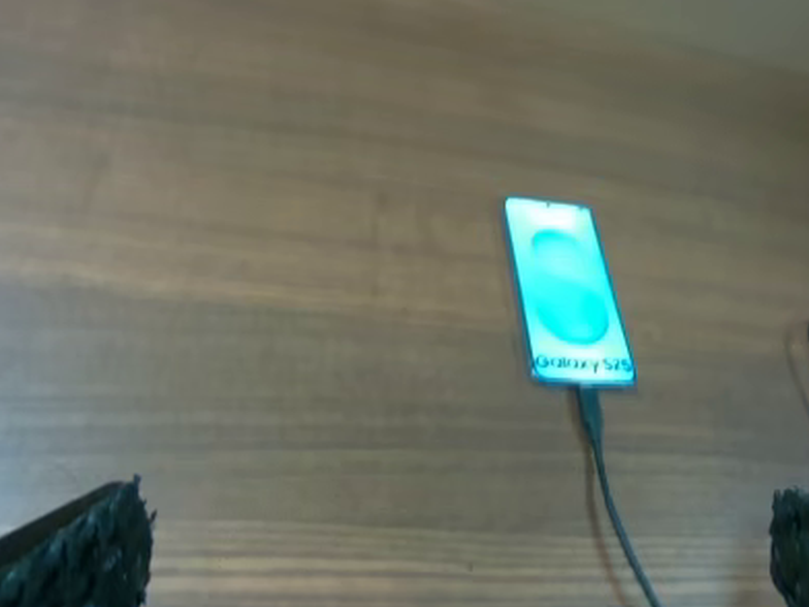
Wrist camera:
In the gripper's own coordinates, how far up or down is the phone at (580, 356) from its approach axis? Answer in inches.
Down by 6 inches
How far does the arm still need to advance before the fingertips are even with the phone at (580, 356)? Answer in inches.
Approximately 11 inches
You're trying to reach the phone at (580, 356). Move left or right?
Right
